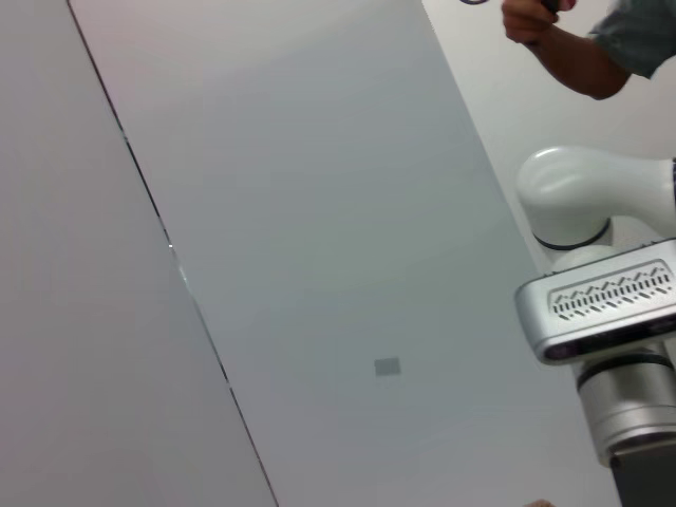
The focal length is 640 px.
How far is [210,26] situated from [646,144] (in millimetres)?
1578

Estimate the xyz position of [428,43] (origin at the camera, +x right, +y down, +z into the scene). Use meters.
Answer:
(0.111, -0.243, 0.740)

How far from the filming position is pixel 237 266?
793 millimetres

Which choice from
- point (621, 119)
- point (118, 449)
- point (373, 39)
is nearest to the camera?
point (118, 449)

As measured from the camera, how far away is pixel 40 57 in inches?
29.14

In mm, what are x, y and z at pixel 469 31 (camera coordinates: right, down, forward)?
(410, -668, 1920)

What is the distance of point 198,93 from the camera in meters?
0.782

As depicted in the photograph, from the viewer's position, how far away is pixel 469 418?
0.770 meters

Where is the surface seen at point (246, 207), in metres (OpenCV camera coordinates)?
(-0.103, -0.060, 0.785)

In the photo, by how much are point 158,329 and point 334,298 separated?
0.209m

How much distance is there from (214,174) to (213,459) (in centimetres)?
33.9

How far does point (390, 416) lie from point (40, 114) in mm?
527

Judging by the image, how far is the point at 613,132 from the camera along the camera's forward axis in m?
1.905

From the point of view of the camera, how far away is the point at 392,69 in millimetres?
746

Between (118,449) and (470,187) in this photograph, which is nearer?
(118,449)

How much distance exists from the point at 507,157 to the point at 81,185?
4.904ft

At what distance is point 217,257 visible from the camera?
795mm

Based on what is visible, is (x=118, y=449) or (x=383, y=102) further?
(x=383, y=102)

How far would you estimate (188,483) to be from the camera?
70.2 cm

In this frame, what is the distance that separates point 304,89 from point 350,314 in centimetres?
27.4

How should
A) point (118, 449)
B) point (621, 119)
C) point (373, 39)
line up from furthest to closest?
point (621, 119) > point (373, 39) > point (118, 449)

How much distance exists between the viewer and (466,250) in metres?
0.752

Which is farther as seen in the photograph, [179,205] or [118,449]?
[179,205]
